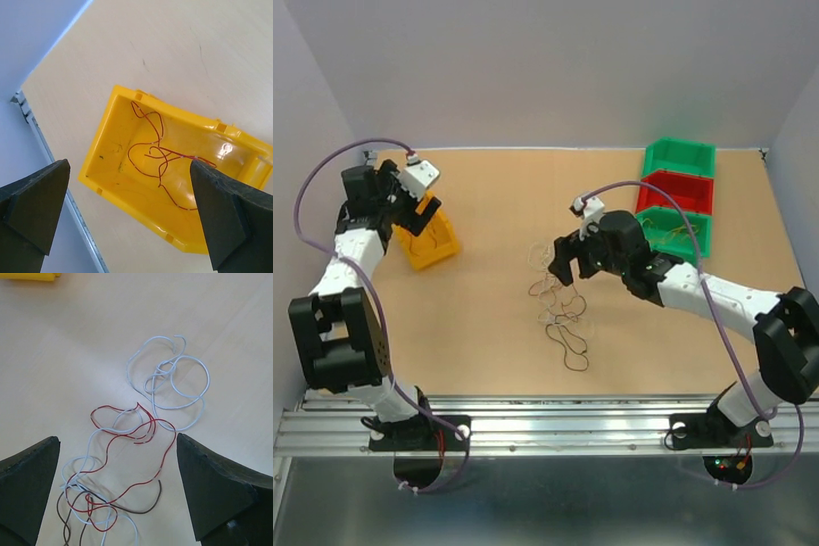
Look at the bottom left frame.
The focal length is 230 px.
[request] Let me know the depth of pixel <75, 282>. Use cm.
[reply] 32.9
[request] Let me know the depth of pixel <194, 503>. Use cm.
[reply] 11.4
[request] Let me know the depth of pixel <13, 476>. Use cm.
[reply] 8.6
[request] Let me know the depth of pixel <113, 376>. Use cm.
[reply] 29.2
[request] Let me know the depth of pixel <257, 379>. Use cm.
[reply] 26.1
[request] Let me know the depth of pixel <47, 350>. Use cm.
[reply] 31.6
